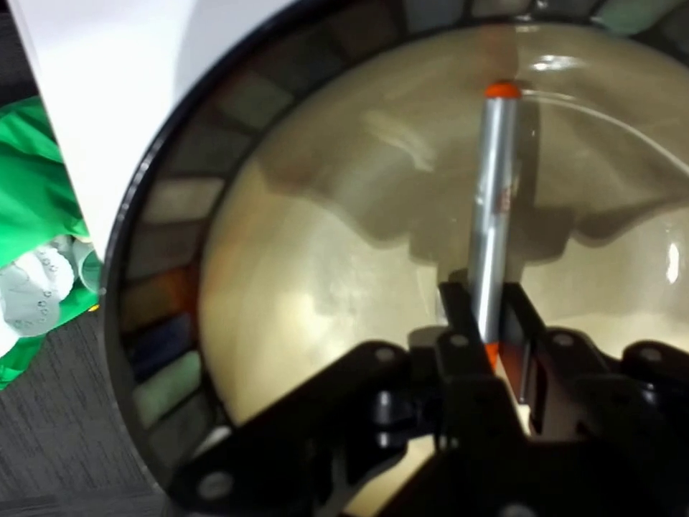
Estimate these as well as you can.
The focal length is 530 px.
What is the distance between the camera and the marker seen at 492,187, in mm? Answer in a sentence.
In this image, the depth of the marker seen at 492,187 is roughly 147 mm.
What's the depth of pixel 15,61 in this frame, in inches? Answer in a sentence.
The camera sees pixel 15,61 at a depth of 31.6 in.
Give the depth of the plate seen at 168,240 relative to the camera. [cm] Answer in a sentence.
From the lens, the plate seen at 168,240 is about 12.7 cm away.
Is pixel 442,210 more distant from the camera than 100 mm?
Yes.
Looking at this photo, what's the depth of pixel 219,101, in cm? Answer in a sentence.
From where the picture was taken, pixel 219,101 is about 11.0 cm away.
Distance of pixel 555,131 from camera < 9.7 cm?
No.
